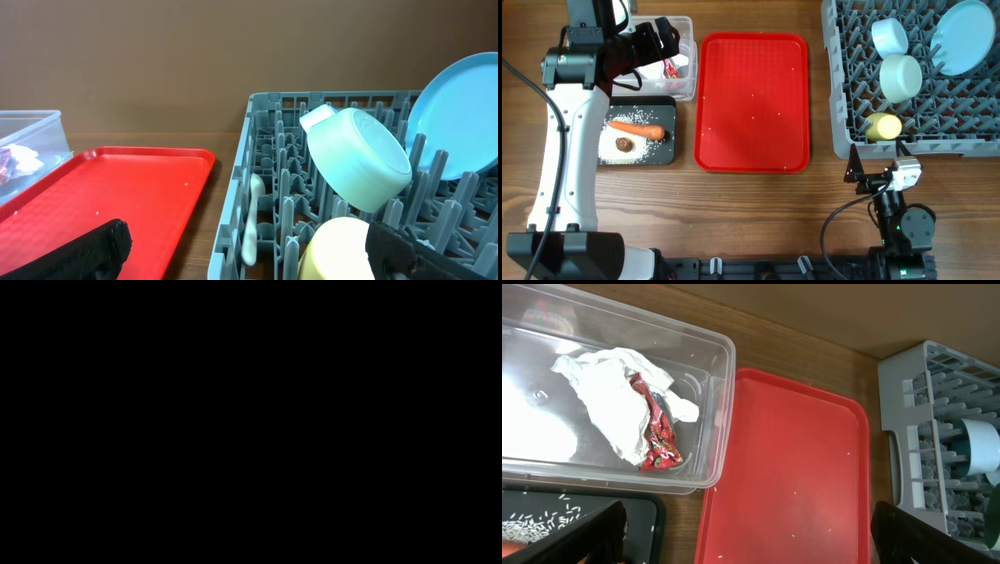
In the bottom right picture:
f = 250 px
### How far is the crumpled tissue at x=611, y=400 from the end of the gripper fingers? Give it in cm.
26.7

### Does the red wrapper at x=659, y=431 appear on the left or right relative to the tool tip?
left

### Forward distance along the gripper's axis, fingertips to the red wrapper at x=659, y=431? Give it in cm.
21.8

